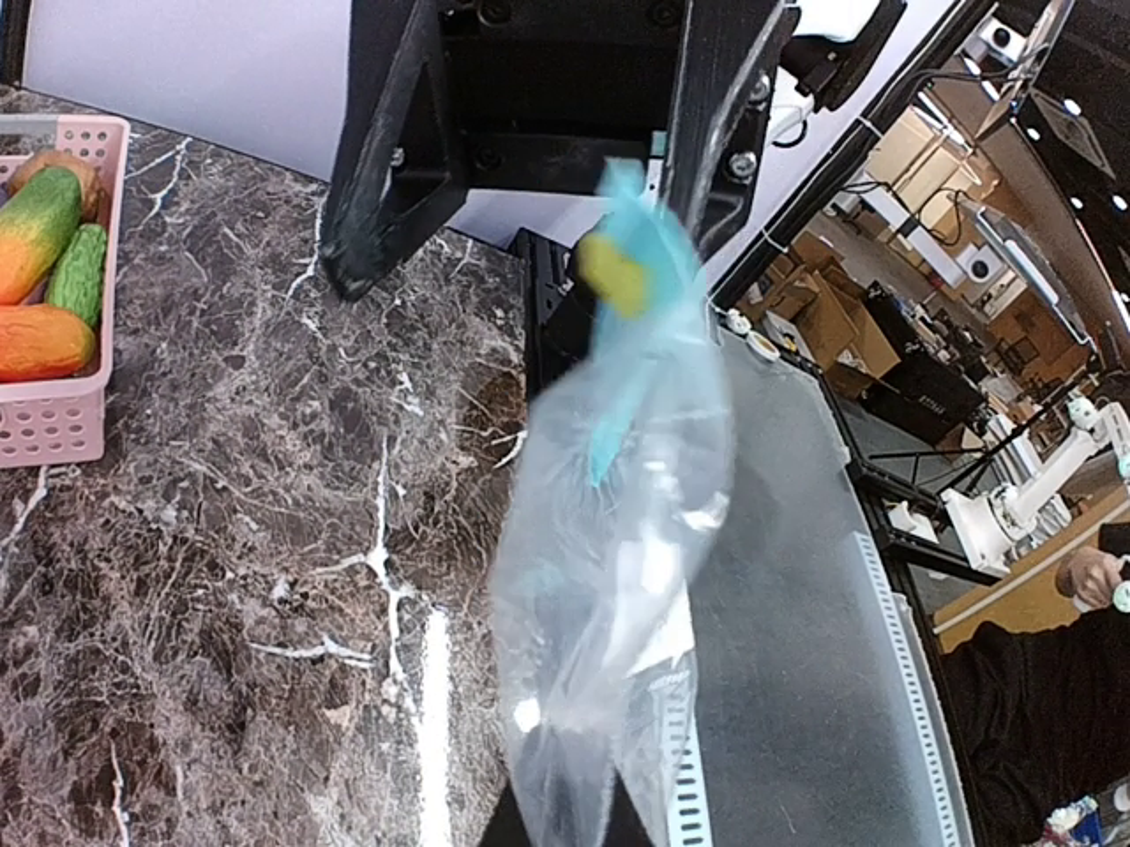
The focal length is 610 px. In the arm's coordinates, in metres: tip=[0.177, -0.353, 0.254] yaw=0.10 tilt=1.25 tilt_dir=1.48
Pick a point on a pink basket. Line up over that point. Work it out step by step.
Pink basket: at (53, 419)
Spot straight below the gripper: (324, 833)
Gap right in the picture ~ -0.200 m
Gap up in the picture ~ 0.150 m
Picture right, in the arm's axes = (cos(yaw), sin(yaw)) = (cos(0.10), sin(0.10)) = (0.995, 0.100)
Picture up, in the arm's axes = (-sin(yaw), cos(yaw)) = (-0.100, 0.995)
Move = gap right * picture right + gap up * picture up = -0.200 * (0.995, 0.100) + 0.150 * (-0.100, 0.995) = (-0.214, 0.129) m
New position = tip + move = (0.177, -0.353) + (-0.214, 0.129) = (-0.037, -0.224) m
Length of the move = sqrt((-0.214)**2 + 0.129**2) = 0.250 m
Already lined up (within 0.02 m)? 0.250 >= 0.02, so no
